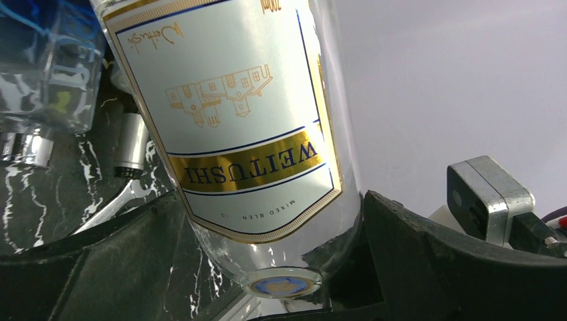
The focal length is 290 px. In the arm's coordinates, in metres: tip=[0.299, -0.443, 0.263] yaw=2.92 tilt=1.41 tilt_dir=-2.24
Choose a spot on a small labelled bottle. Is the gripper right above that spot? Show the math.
Small labelled bottle: at (229, 63)
Where the gripper would land: left of the image
Error right in the image ≈ -0.073 m (measured parallel to the ground, though from here the point appears right of the landing spot)
Error up in the image ≈ 0.031 m
Image right, in the arm's axes = (cos(yaw), sin(yaw)) = (cos(2.92), sin(2.92)) = (-0.976, 0.220)
Image up, in the arm's axes = (-sin(yaw), cos(yaw)) = (-0.220, -0.976)
Move = error right × image right + error up × image up = -0.073 × (-0.976, 0.220) + 0.031 × (-0.220, -0.976) = (0.064, -0.046) m
Target = tip + move = (0.299, -0.443) + (0.064, -0.046) = (0.363, -0.489) m
Distance to move = √(0.064² + (-0.046)²) = 0.079 m
Lined up (within 0.02 m)? 0.079 ≥ 0.02, so no
